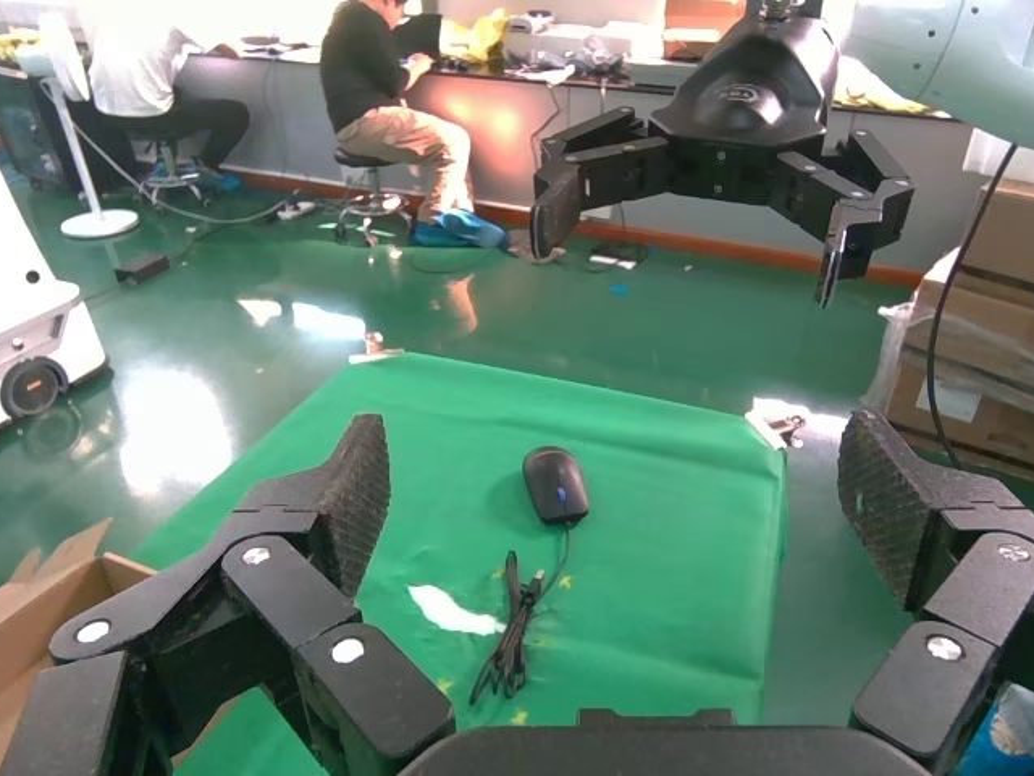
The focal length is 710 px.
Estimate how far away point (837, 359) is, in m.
2.603
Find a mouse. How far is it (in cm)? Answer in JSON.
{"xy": [554, 484], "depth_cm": 71.6}
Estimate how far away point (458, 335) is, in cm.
271.5
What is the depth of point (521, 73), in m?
3.378
